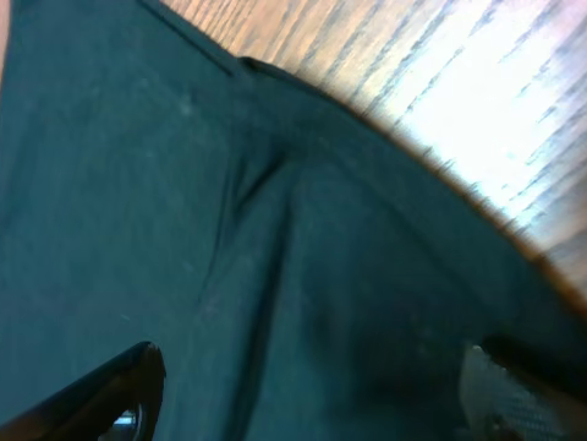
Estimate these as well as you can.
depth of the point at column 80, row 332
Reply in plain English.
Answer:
In this image, the depth of the point at column 80, row 332 is roughly 9.6 inches.
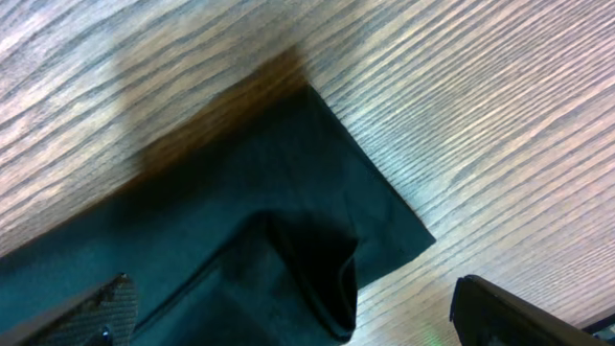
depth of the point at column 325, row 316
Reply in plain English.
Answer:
In this image, the depth of the point at column 325, row 316 is roughly 7.8 inches.
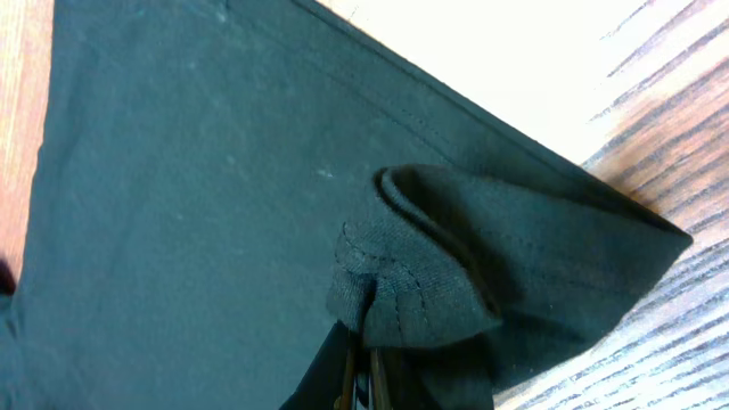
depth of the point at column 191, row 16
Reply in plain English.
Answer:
In this image, the depth of the point at column 191, row 16 is roughly 7.5 inches.
